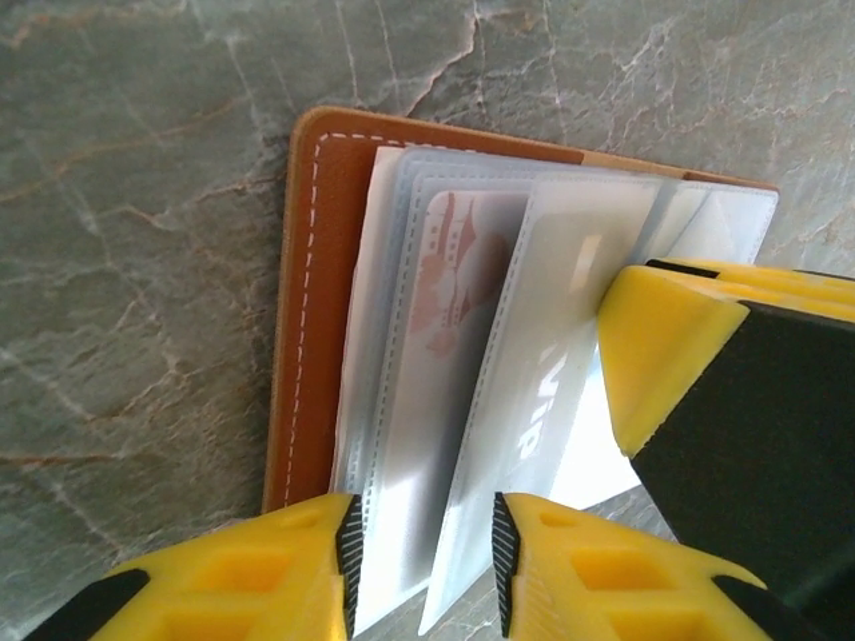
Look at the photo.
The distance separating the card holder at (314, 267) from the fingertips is 0.05 metres.
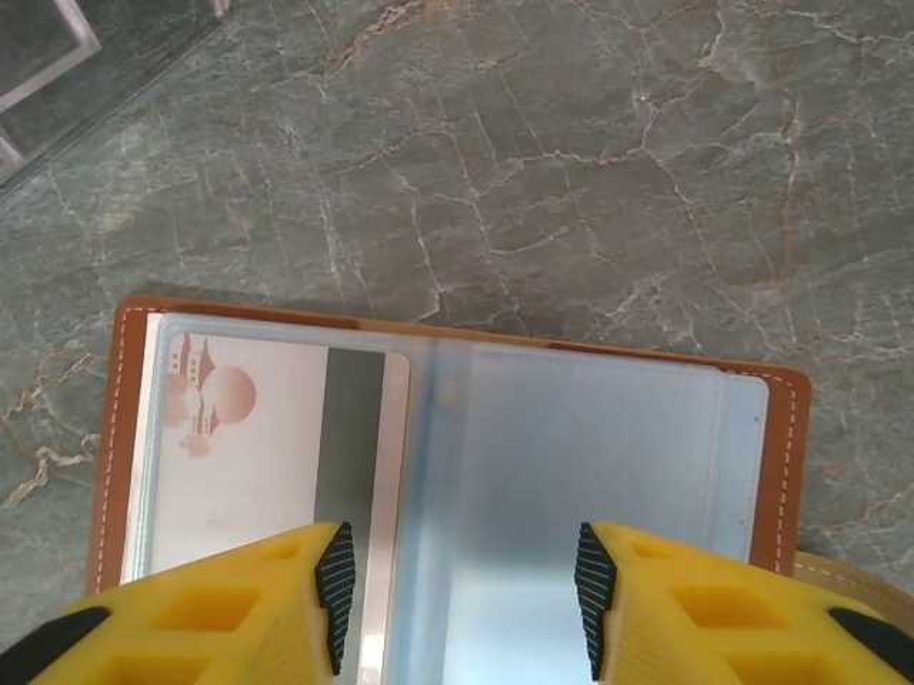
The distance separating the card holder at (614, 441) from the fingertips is 0.04 metres.
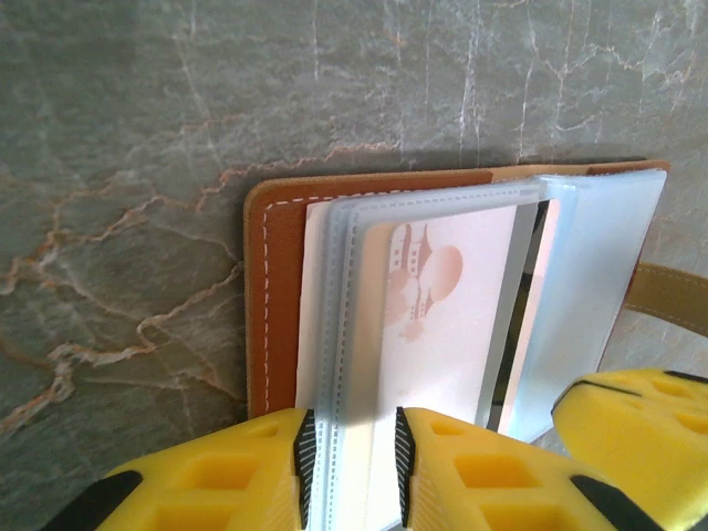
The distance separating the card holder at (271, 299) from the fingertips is 0.04 metres.
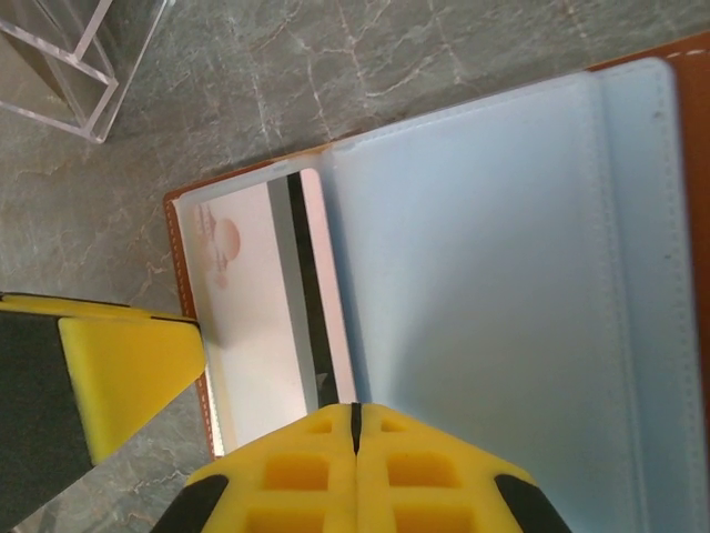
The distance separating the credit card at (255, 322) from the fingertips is 0.05 metres.
